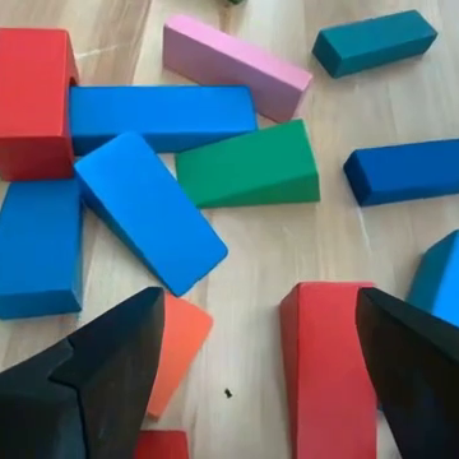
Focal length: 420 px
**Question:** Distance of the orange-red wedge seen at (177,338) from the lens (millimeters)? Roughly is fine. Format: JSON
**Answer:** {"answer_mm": 146}

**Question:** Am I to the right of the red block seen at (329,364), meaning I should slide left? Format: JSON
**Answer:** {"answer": false}

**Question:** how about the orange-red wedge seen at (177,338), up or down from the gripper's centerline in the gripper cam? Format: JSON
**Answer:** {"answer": "down"}

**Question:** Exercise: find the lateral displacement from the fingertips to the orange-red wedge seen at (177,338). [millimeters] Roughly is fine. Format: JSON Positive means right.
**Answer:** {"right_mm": -26}

